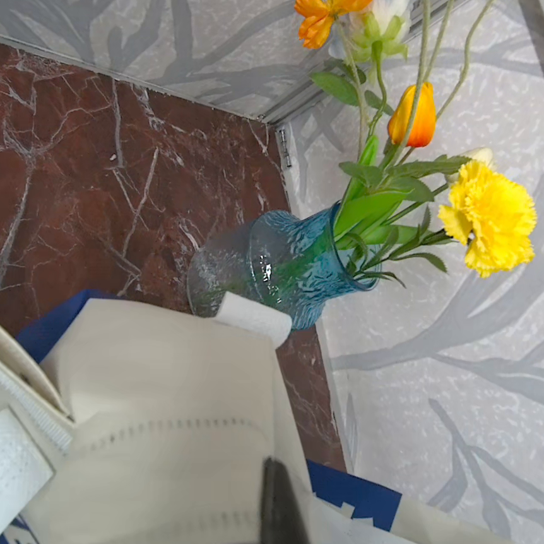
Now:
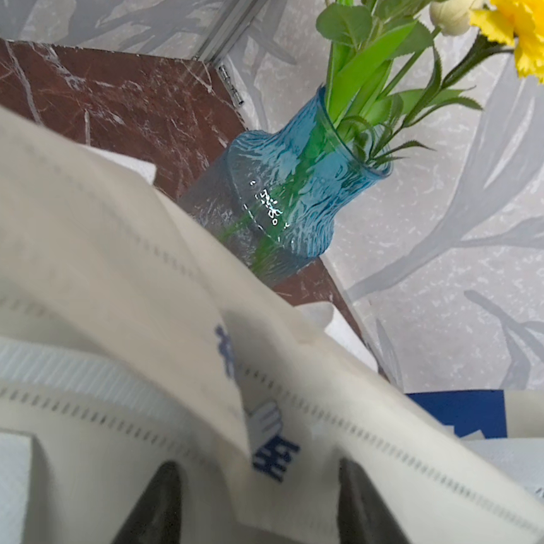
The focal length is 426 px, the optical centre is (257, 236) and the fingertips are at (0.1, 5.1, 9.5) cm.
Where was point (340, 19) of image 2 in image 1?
[358, 168]
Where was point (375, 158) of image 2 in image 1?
[364, 272]
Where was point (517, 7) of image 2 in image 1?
[469, 222]
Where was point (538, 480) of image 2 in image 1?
out of view
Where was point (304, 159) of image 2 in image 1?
[309, 253]
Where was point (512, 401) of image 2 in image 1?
[405, 506]
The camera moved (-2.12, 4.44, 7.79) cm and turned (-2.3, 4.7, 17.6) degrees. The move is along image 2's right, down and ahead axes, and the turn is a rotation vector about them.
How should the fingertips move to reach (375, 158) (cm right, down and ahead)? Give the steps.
In image 1: (364, 272)
Lens distortion: small, but non-square pixels can throw off triangulation
Depth ≈ 32.6 cm
Right of the camera ≈ 9.1 cm
Down from the camera ≈ -5.6 cm
Offset = (right, down, depth) - fingertips = (9.1, -5.6, 32.6) - (0.1, 5.1, 9.5) = (9.0, -10.7, 23.1) cm
Is that point where the fingertips would close? no
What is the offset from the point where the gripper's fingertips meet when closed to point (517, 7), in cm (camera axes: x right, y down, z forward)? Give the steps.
In image 1: (469, 222)
Lens distortion: small, but non-square pixels can throw off triangulation
Depth ≈ 20.3 cm
Right of the camera ≈ 12.4 cm
Down from the camera ≈ -10.2 cm
Offset = (right, down, depth) - fingertips = (12.4, -10.2, 20.3) - (0.1, 5.1, 9.5) = (12.3, -15.3, 10.8) cm
Is that point where the fingertips would close? no
